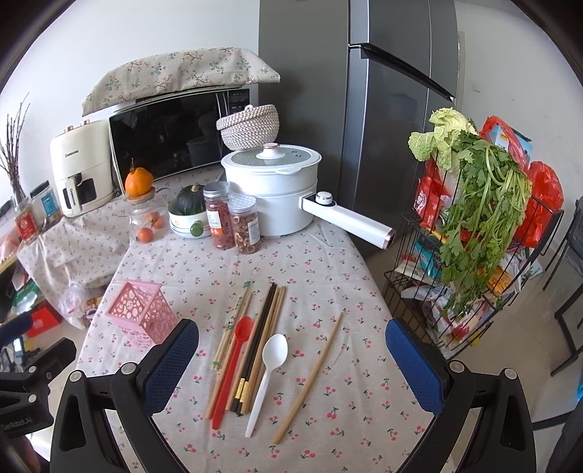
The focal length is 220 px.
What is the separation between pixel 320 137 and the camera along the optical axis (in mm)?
656

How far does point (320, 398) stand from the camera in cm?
25.4

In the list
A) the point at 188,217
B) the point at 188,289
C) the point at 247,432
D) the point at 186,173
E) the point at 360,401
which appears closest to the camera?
the point at 247,432

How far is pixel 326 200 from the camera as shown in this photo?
1.454 feet

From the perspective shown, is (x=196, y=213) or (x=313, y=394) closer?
(x=313, y=394)

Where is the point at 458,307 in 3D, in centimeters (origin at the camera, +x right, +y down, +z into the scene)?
(27.0, 8.4, 28.7)

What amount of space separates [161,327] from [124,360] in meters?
0.114

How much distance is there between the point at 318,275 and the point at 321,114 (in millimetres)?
516

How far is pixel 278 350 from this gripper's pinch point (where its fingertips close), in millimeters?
209

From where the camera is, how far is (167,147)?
532 millimetres

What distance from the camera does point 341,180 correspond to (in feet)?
2.176

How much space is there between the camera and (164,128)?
49.0cm

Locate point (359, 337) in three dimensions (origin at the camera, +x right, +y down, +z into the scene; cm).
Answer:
(10.4, 12.9, 33.1)

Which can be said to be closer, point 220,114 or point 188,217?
point 188,217

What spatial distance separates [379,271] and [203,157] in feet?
2.569

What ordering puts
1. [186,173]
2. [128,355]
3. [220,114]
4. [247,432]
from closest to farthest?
1. [247,432]
2. [128,355]
3. [220,114]
4. [186,173]

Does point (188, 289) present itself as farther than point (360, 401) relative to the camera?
Yes

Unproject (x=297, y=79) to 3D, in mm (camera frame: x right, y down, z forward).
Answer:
(14, -619, 606)

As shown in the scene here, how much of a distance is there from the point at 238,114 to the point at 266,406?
58.1 cm

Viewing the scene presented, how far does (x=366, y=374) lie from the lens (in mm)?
278

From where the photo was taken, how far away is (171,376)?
0.074 m

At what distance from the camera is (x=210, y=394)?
25.3 centimetres

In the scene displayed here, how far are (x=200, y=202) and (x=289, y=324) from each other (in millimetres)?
359

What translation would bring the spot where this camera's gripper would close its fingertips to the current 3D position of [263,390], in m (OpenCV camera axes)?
(-0.041, 0.142, 0.129)

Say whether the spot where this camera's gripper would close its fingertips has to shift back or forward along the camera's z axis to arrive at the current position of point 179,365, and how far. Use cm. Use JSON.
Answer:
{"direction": "back", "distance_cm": 4.7}

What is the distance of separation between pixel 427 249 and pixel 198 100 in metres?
0.719

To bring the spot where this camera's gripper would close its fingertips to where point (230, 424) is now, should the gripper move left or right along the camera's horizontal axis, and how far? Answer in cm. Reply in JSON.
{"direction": "left", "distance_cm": 8.2}
